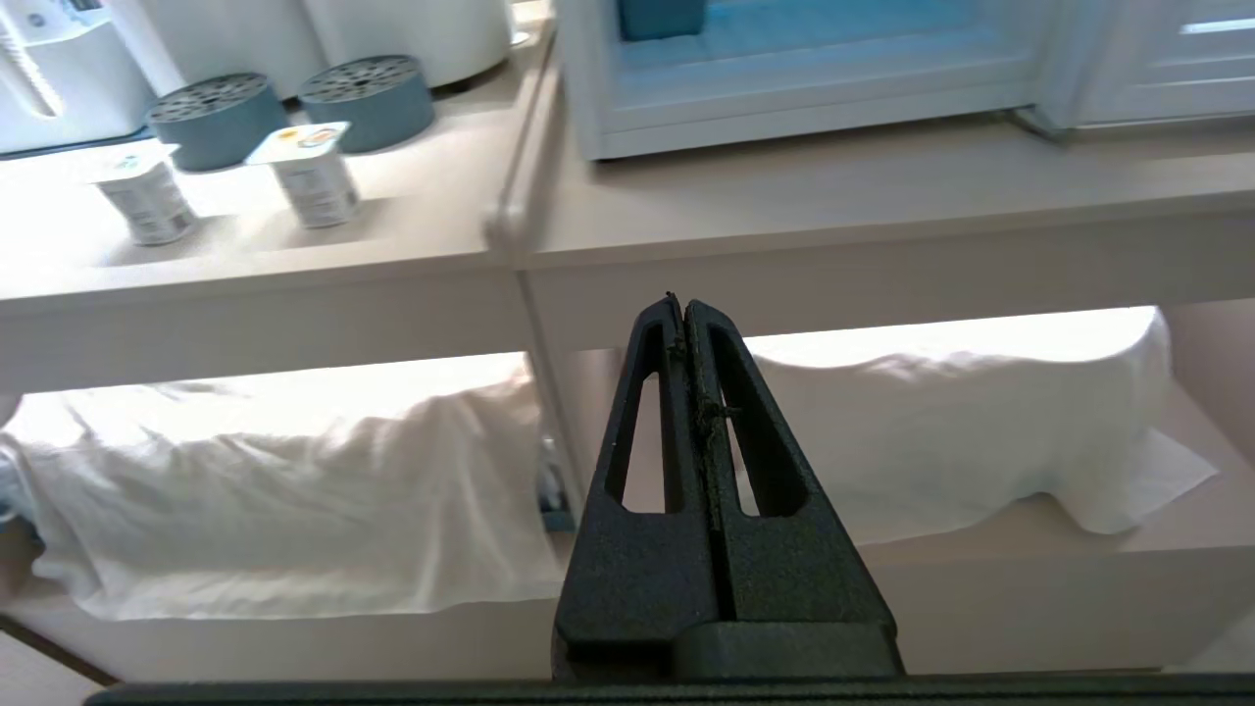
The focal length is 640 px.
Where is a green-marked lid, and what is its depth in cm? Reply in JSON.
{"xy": [143, 195], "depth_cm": 49.1}
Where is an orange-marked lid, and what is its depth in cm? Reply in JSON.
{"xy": [309, 140], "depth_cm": 48.4}
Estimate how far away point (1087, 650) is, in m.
0.97
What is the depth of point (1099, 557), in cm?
77.2
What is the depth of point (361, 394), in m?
0.80
